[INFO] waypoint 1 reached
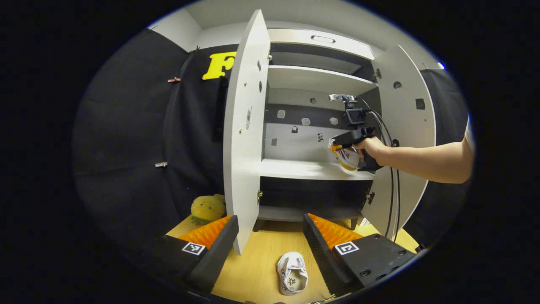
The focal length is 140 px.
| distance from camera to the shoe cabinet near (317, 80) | 50.8 centimetres. |
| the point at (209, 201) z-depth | 52.6 centimetres. |
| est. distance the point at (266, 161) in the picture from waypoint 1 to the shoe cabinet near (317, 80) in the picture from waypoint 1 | 49.7 centimetres. |
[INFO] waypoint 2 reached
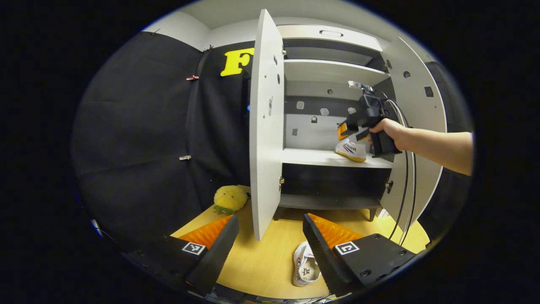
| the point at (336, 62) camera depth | 38.8 centimetres. |
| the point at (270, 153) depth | 31.3 centimetres. |
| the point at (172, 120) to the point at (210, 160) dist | 43.9 centimetres. |
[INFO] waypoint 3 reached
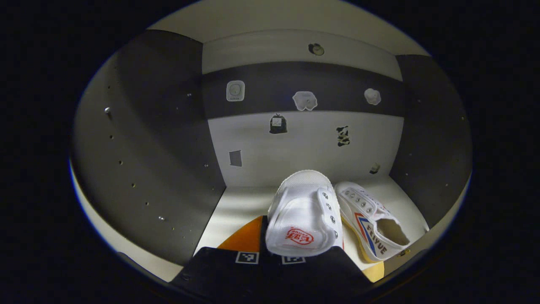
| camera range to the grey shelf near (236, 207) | 26.8 centimetres. |
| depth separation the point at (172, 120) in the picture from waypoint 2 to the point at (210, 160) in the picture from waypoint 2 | 21.7 centimetres. |
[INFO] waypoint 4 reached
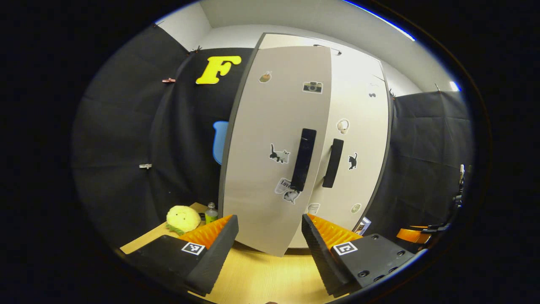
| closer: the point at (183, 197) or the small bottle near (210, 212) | The small bottle near (210, 212). |
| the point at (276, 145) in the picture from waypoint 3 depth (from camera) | 27.1 centimetres. |
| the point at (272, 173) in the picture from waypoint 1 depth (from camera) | 44.5 centimetres. |
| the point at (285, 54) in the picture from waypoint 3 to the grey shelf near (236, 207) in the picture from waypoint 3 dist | 36.7 centimetres. |
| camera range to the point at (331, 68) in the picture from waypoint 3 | 18.3 centimetres. |
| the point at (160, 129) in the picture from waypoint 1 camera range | 68.9 centimetres. |
